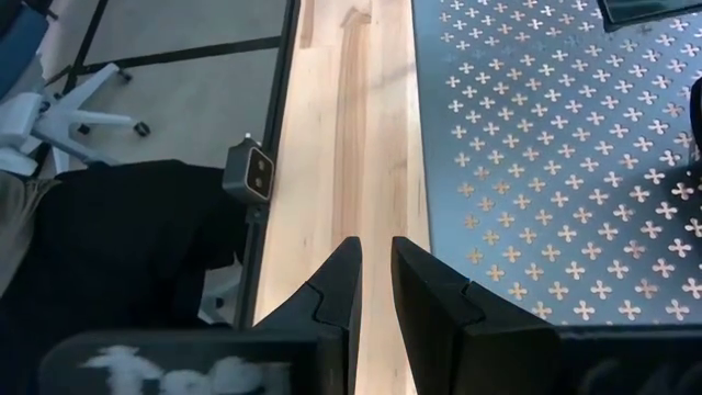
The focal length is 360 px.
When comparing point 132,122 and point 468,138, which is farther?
point 132,122

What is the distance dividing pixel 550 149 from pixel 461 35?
0.085 meters

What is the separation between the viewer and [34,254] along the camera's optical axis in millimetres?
600

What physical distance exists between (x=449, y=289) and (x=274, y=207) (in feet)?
1.025

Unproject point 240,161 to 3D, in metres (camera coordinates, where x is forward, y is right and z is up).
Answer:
(0.334, -0.103, 0.032)

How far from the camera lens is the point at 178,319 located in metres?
0.618

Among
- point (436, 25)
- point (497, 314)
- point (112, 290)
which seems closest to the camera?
point (497, 314)

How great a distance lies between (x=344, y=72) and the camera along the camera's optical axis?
1.350 feet

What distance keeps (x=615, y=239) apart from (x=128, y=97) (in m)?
2.088

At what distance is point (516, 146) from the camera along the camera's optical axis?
0.570 feet

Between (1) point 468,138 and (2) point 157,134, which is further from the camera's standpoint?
(2) point 157,134

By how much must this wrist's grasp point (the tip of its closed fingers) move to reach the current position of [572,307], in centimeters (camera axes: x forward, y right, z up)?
(3.5, 8.0, -2.7)

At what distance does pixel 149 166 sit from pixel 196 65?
49.66 inches

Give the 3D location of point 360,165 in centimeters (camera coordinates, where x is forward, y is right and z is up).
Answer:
(36.4, 1.0, 3.1)

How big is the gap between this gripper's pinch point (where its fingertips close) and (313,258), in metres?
0.239

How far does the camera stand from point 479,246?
0.161 metres

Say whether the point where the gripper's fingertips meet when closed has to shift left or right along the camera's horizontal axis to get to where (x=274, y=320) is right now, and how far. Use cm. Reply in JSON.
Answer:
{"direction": "left", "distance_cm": 2.3}

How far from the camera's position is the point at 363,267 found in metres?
0.326

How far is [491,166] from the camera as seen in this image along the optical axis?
173 millimetres

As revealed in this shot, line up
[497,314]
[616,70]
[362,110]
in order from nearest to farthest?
1. [497,314]
2. [616,70]
3. [362,110]

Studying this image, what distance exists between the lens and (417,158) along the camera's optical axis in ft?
1.159

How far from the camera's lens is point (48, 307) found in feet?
1.839

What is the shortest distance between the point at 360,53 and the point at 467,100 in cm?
26.1

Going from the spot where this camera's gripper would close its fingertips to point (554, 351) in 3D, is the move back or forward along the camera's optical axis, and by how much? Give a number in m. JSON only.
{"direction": "back", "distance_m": 0.074}

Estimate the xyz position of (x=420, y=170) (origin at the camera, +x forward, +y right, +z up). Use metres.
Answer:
(0.347, 0.068, 0.024)

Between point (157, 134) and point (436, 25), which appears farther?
point (157, 134)

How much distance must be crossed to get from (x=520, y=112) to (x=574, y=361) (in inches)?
6.66
